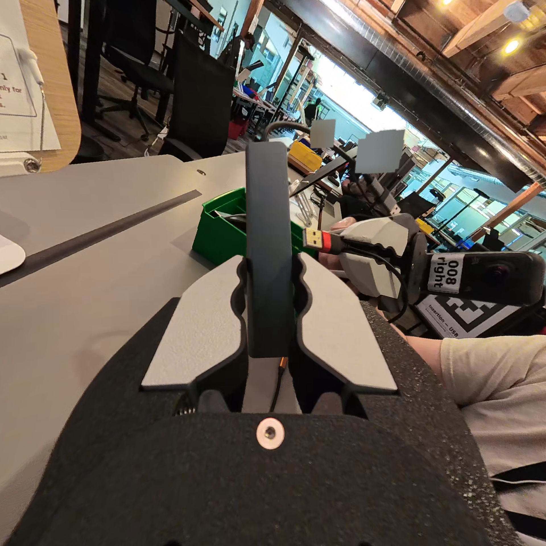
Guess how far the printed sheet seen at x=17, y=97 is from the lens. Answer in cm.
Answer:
20 cm
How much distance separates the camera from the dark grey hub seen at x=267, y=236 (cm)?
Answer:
14 cm
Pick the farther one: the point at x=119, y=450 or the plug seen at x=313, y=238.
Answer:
the plug seen at x=313, y=238
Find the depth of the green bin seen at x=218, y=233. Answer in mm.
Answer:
420 mm
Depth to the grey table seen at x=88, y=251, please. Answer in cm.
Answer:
34 cm
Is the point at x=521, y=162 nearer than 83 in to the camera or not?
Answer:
no
